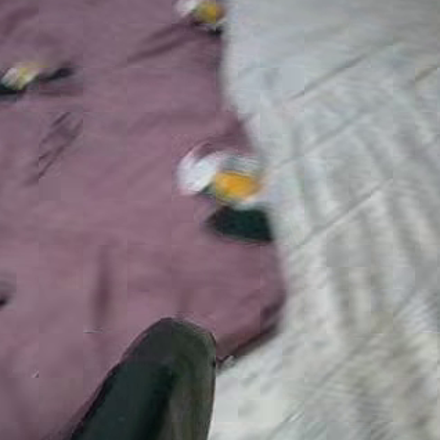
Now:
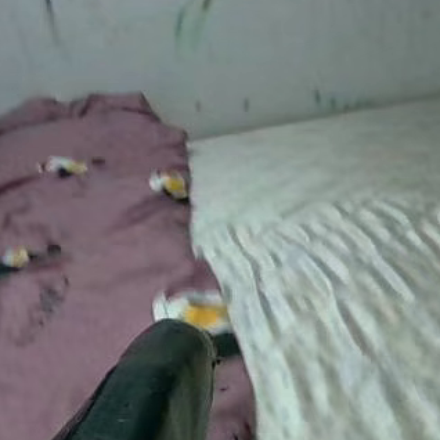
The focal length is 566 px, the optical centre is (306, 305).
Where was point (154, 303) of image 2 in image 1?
[182, 162]
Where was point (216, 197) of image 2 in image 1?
[255, 33]
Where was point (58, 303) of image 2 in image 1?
[72, 141]
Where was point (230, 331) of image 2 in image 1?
[264, 209]
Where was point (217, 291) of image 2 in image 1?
[254, 154]
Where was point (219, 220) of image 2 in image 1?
[257, 65]
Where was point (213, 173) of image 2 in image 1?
[253, 2]
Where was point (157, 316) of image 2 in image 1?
[183, 178]
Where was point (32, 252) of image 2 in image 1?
[40, 71]
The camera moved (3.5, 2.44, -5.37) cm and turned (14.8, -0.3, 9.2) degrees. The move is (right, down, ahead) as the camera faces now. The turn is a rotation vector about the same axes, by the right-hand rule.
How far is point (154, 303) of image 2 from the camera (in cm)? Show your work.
Match in image 1: (182, 162)
Lens distortion: small
Without the rotation = (182, 162) rotated by (-14.8, 0.3, -9.2) degrees = (179, 331)
Disparity in y = 331 - 303 = 28 px
Pixels from centre = 331 - 305 = 26 px
Depth = (focal length * move down - pixels from centre * move ahead) / disparity = (566 * 2.44 - 26 * (-5.37)) / 28 = (1381.04 - (-139.62)) / 28 = 1520.66 / 28 = 54.3 cm
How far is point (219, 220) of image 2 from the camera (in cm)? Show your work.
Match in image 1: (257, 65)
Lens distortion: small
Without the rotation = (257, 65) rotated by (-14.8, 0.3, -9.2) degrees = (239, 233)
Disparity in x = 239 - 219 = 20 px
Pixels from centre = 239 - 306 = -67 px
Depth = (focal length * move right - pixels from centre * move ahead) / disparity = (566 * 3.5 - (-67) * (-5.37)) / 20 = (1981 - 359.79) / 20 = 1621.21 / 20 = 81.1 cm
